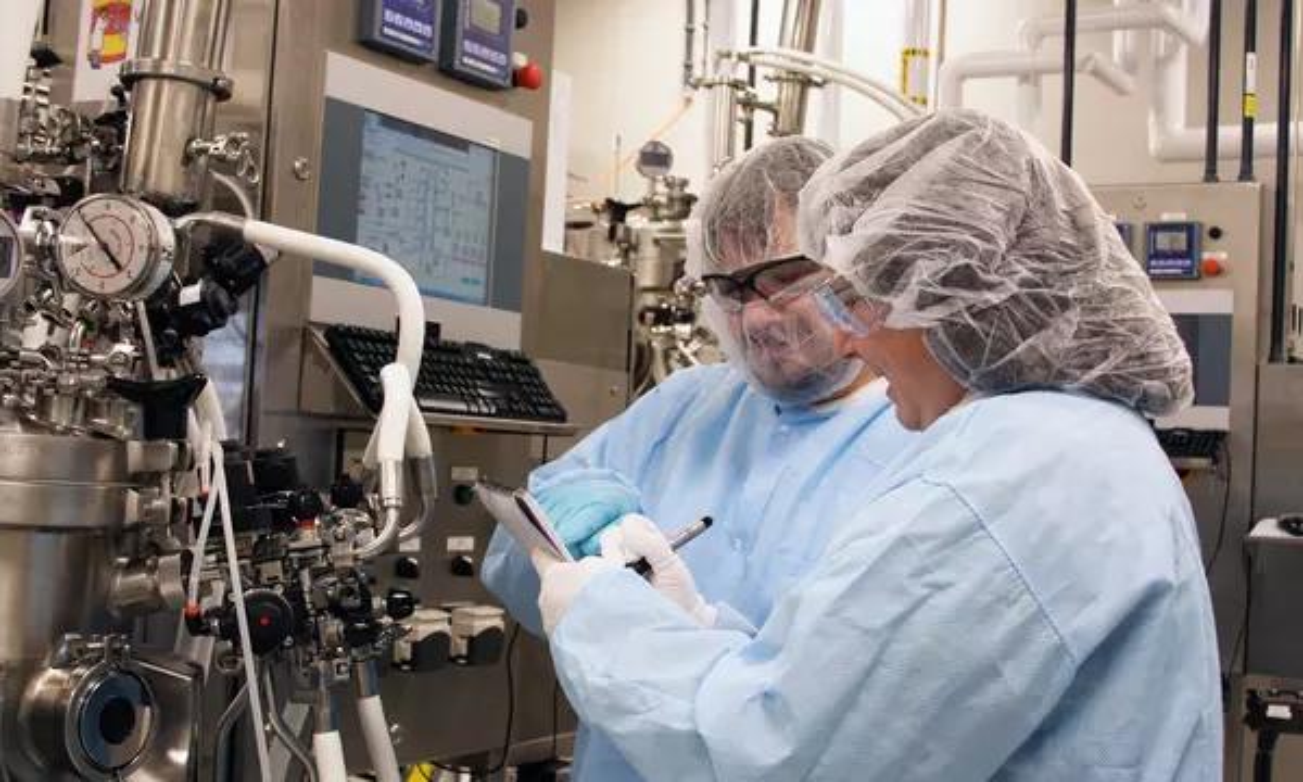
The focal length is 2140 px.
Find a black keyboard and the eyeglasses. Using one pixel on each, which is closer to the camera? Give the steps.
Black keyboard: pixel (448, 376), depth ≈ 279.4 cm
Eyeglasses: pixel (763, 281), depth ≈ 250.0 cm
Compare the depths: 250.0 < 279.4
Closer to the camera: eyeglasses
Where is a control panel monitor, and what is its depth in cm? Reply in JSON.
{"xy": [424, 200], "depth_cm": 284.4}
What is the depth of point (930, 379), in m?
2.041
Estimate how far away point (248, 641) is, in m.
2.267
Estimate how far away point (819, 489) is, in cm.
242.0
